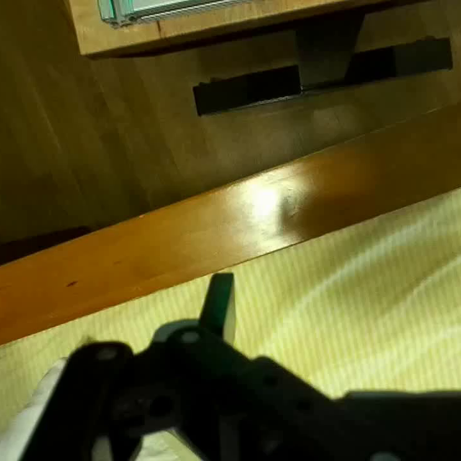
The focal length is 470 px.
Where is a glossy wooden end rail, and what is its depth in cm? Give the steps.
Position in the image: (184, 237)
Edge pixels: (243, 180), (268, 252)
Span in pixels = sqrt((268 - 243)^2 + (252 - 180)^2) = 76 px
Real span ≈ 6.3 cm
Distance = focal length * real span / span in pixels = 470 * 6.3 / 76 = 39.0 cm
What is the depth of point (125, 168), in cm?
124.3
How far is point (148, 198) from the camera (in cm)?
125.1
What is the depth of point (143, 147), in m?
1.232
